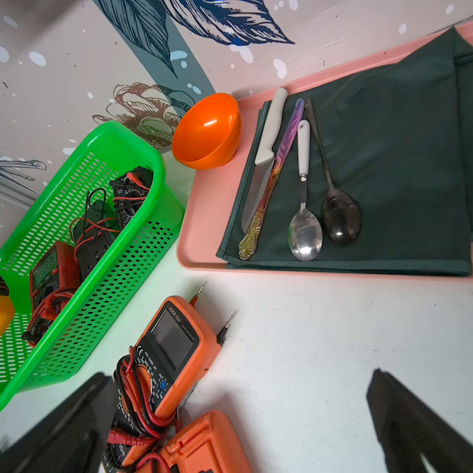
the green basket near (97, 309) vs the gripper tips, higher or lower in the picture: Higher
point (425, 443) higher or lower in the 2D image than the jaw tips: Lower
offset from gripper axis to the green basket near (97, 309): Left by 189 mm / down by 151 mm
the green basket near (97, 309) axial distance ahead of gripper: 207 mm
